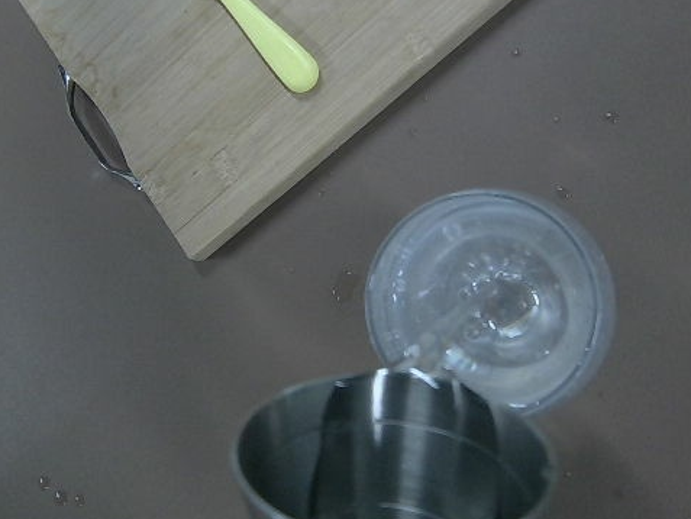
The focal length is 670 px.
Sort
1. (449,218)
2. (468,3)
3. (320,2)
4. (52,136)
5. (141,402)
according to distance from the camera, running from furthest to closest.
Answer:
(52,136), (141,402), (320,2), (468,3), (449,218)

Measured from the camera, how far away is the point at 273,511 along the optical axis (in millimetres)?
199

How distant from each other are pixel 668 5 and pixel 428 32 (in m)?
0.124

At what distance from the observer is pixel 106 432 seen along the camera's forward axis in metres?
0.443

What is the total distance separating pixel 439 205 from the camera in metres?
0.223

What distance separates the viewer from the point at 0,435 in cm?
46.9

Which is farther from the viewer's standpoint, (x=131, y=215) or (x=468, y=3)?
(x=131, y=215)

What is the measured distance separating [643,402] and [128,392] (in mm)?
309

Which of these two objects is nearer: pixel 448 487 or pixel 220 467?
pixel 448 487

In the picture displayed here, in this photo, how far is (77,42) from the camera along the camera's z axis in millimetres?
446

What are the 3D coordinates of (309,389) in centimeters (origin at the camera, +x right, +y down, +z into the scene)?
(-1.3, 4.6, 24.1)

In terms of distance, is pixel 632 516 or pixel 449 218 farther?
pixel 632 516

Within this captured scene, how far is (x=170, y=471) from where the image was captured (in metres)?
0.428

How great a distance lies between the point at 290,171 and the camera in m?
0.397

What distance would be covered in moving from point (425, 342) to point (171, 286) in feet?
0.814

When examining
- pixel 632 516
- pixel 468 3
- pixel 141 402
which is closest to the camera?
pixel 632 516

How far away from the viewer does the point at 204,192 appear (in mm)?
412

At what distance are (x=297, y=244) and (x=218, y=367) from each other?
93mm

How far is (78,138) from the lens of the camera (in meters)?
0.462

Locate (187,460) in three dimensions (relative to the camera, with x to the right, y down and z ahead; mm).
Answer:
(-100, 127, 425)

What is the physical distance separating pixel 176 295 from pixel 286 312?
0.255 feet

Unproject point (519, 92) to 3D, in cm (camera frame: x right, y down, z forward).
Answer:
(9.6, -9.3, 37.6)

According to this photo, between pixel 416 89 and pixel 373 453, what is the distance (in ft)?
0.745
